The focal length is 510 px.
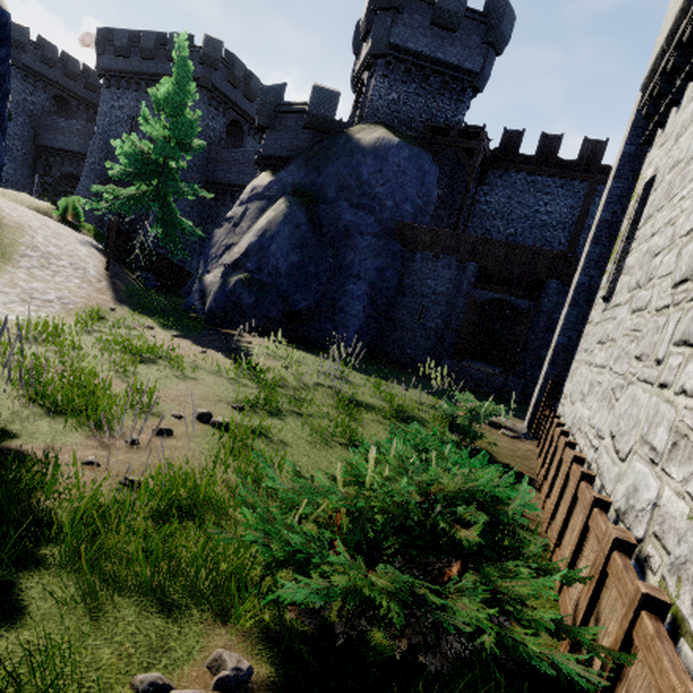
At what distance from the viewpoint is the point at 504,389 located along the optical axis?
18730mm

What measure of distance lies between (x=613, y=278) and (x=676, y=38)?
4.14 meters

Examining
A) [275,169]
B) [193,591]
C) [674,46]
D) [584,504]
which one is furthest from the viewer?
[275,169]

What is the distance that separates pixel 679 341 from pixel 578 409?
4.62 metres

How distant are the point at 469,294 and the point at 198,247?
26006 millimetres

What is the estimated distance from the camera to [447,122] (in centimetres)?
2693

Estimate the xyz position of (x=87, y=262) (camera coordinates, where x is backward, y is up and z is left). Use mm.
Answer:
(-18491, 3109, 9739)

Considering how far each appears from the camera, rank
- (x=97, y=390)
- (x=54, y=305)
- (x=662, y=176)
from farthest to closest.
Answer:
(x=54, y=305) → (x=662, y=176) → (x=97, y=390)

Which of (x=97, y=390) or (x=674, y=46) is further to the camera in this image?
(x=674, y=46)

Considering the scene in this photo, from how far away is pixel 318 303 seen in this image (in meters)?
21.0

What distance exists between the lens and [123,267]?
914 inches

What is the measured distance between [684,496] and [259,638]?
10.1ft

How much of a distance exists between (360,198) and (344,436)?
15773 millimetres

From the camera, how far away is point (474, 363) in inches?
854

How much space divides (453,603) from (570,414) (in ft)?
26.0

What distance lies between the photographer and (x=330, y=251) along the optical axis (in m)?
21.9

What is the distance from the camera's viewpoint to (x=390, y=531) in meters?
3.97

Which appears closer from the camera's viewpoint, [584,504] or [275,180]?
[584,504]

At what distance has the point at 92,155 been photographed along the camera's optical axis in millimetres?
40499

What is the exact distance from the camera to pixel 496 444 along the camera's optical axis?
10232mm

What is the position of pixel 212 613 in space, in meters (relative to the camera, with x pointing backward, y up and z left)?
(-3.40, -1.91, 0.96)

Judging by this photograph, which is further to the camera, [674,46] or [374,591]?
[674,46]

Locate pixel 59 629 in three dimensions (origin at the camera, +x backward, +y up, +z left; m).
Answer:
(-2.85, -1.74, 1.77)
